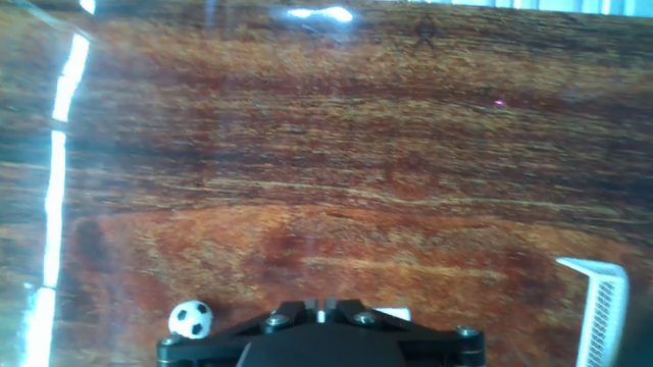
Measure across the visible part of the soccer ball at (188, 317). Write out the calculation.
Actual size ≈ 3.5 cm
Edges: (171, 314), (210, 323)
Size in pixels = √((210 − 171)² + (323 − 314)²) = 40 px
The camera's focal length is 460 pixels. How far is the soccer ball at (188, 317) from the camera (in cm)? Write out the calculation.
Depth = focal length × actual size / size in pixels = 460 × 3.5 / 40 = 40.2 cm
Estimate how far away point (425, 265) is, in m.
0.425
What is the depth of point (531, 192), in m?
0.423
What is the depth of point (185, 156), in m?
0.426
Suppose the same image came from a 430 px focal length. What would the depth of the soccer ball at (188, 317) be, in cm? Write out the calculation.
Depth = focal length × actual size / size in pixels = 430 × 3.5 / 40 = 37.6 cm
